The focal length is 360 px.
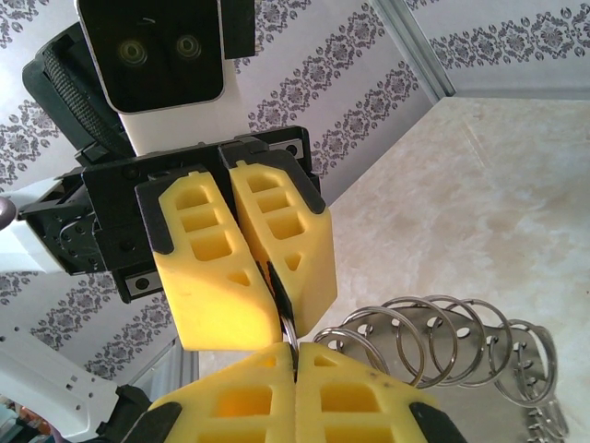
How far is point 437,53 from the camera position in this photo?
27.79 inches

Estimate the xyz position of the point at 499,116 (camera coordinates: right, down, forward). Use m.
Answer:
(0.319, -0.170, 0.563)

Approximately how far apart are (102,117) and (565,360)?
0.37 metres

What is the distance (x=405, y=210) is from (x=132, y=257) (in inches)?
18.87

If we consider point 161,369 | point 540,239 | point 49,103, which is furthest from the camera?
point 161,369

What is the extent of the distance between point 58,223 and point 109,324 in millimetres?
628

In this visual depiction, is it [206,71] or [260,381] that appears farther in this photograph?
[206,71]

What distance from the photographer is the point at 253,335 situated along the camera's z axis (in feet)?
0.32

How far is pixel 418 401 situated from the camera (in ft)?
0.21

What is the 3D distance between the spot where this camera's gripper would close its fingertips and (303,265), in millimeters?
26

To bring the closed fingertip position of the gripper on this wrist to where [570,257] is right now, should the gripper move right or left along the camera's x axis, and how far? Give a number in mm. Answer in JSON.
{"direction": "right", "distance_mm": 261}

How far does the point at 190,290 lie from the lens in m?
0.10

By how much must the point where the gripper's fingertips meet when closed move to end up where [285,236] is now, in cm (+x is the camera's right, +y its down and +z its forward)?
(-0.4, -3.2, 2.3)

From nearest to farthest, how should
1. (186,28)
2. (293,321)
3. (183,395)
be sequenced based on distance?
(183,395)
(293,321)
(186,28)

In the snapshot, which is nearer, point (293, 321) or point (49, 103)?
point (293, 321)

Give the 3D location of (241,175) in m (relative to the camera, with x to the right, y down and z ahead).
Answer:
(-0.019, -0.018, 0.129)

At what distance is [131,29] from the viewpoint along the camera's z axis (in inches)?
4.69

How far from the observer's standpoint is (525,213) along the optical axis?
410 mm

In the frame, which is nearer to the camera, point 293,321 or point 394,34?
point 293,321

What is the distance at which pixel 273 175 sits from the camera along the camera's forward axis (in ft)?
0.43

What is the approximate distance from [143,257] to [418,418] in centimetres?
12.9

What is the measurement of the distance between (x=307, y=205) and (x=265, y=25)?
646mm

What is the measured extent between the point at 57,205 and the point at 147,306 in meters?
0.60

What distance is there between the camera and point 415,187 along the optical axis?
59.0 centimetres

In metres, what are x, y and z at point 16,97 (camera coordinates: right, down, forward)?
(-0.462, -0.212, 0.594)

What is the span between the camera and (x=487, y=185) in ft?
1.58

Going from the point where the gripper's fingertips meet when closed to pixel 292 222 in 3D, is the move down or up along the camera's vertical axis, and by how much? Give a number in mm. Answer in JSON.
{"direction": "up", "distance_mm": 36}
